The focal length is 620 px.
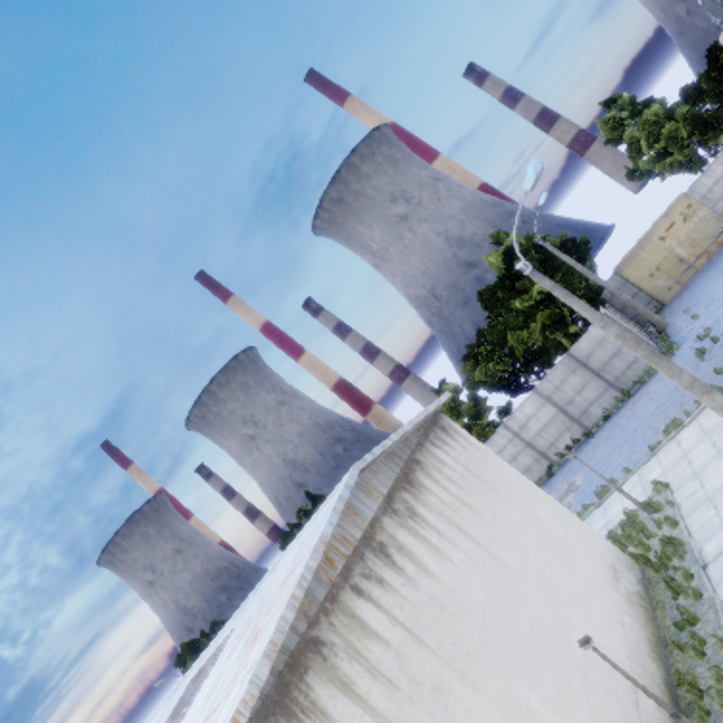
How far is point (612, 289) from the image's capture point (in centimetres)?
3858

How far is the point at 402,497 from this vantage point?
14.9 metres

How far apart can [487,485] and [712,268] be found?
28.1 meters

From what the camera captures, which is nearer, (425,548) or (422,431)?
(425,548)

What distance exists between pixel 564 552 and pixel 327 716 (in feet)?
36.5

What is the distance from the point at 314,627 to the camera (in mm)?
9708

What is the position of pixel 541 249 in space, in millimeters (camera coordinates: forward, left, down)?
(45054, -12173, -7783)

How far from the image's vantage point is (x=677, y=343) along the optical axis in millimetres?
34463

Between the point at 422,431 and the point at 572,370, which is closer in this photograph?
the point at 422,431

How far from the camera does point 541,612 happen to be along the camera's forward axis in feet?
47.4

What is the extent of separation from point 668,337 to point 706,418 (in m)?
12.4

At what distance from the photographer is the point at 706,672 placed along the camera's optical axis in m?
15.0

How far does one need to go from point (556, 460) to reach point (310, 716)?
1236 inches

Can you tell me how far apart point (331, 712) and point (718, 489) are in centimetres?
1628

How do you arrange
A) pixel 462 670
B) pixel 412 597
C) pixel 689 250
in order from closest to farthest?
pixel 462 670 < pixel 412 597 < pixel 689 250

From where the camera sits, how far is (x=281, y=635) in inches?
329

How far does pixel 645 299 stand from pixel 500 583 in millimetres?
32974

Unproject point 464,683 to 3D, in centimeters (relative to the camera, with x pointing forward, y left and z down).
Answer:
(1087, -171, 558)

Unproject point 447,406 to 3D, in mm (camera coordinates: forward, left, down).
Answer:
(39899, -5144, 2904)

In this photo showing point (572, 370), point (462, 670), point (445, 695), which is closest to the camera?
point (445, 695)

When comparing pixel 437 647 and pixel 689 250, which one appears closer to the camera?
pixel 437 647

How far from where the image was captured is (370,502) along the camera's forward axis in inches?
543

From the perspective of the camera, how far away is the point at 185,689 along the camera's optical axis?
42.9 feet
